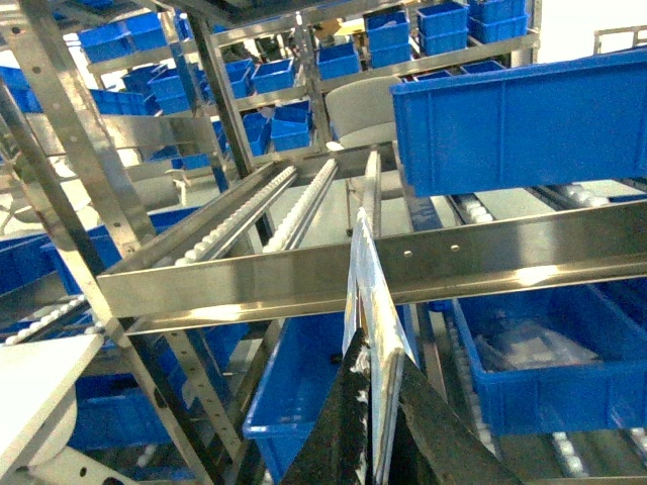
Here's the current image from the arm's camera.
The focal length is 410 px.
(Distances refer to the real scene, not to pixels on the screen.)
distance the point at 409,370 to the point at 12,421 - 0.763 m
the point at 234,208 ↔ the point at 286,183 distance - 0.267 m
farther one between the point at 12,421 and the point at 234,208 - the point at 234,208
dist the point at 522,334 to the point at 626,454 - 0.350 m
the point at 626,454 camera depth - 0.841 m
